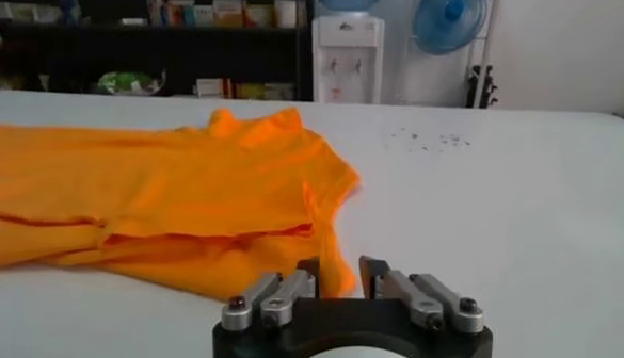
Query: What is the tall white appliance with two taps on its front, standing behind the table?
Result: A water dispenser.
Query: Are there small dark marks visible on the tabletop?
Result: Yes, there are.
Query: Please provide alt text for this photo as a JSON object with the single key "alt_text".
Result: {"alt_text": "A robotic gripper positioned at the edge of a white table on which an orange garment lies, with dark shelves and other furnishings in the background."}
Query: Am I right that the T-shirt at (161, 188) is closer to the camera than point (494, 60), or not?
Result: Yes.
